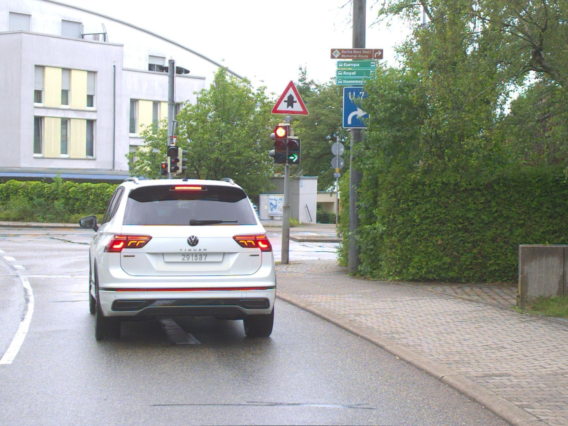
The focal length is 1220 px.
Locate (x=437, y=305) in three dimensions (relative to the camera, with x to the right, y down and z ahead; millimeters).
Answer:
(1998, 1188, 15787)

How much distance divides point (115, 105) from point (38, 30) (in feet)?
20.1

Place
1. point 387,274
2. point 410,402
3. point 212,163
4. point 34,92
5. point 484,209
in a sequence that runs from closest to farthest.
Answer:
point 410,402
point 484,209
point 387,274
point 212,163
point 34,92

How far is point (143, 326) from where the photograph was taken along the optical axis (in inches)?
476

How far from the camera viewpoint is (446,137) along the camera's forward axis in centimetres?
2073

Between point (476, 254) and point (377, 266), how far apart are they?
2267 millimetres

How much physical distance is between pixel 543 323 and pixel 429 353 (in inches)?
95.6

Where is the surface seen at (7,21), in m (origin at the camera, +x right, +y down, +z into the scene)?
(-15.34, -10.55, 67.37)

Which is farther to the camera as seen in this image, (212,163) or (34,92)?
(34,92)

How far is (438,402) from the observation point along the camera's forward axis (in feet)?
29.5

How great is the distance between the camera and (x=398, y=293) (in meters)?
18.0

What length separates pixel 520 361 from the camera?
10783mm

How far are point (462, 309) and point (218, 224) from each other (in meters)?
4.68

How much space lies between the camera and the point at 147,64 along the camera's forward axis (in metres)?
76.8

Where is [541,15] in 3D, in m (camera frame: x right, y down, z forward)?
(4.30, -3.29, 20.31)

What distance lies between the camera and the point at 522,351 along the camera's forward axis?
11.3 metres

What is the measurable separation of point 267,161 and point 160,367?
45019 mm

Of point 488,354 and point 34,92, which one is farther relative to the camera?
point 34,92

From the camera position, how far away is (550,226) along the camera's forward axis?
19.4m

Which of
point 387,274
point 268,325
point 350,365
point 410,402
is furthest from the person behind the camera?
point 387,274

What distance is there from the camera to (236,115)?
54258 millimetres

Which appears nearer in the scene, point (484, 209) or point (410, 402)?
point (410, 402)

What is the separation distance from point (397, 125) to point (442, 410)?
12.2 metres
